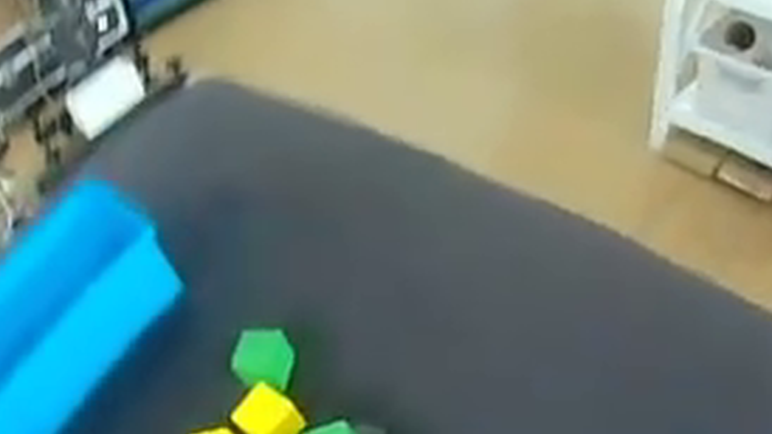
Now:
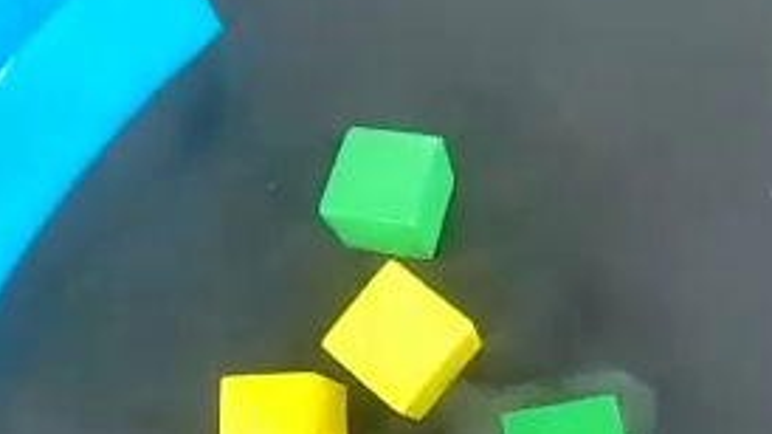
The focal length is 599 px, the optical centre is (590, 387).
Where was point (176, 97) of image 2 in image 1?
[164, 323]
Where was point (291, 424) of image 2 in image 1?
out of view
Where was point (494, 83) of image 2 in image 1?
[313, 305]
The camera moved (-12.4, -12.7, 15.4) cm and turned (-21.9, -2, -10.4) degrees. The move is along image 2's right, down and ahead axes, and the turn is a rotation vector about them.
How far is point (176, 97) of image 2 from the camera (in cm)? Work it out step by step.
Same point in image 1: (164, 323)
Lens distortion: too large to triangulate
Depth by eye ≈ 18.2 cm
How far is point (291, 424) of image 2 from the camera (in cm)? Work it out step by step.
Same point in image 1: out of view, so can't triangulate
Depth by eye ≈ 14.0 cm
